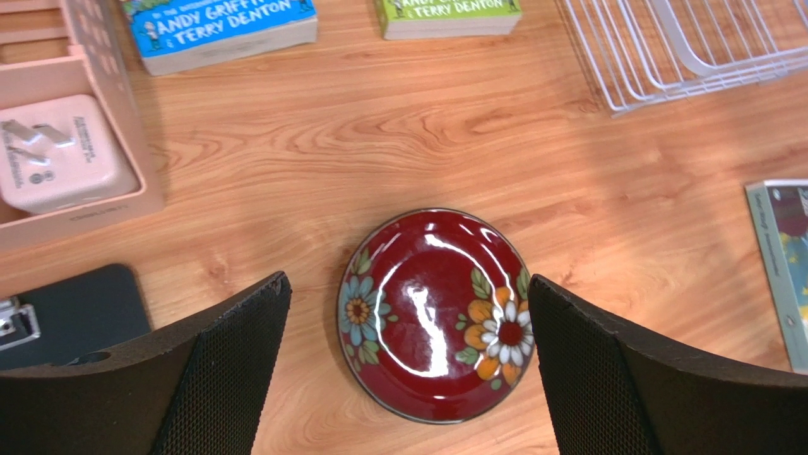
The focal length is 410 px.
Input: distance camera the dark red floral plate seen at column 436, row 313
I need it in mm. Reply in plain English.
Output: Roughly 317 mm.
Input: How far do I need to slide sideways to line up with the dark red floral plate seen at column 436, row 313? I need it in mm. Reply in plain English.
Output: 21 mm to the right.
